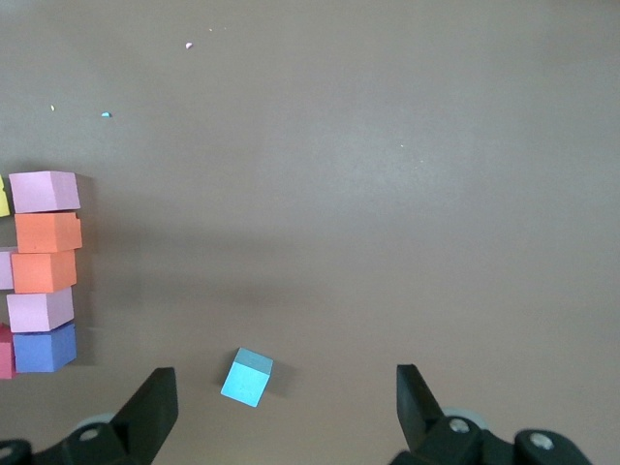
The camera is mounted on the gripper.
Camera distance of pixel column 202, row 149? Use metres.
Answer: Somewhere near 0.608 m.
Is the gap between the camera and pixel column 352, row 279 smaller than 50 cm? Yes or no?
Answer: No.
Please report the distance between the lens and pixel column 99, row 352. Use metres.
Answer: Approximately 0.642 m.
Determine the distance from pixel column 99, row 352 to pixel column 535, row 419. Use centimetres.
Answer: Roughly 77.2 cm in a straight line.
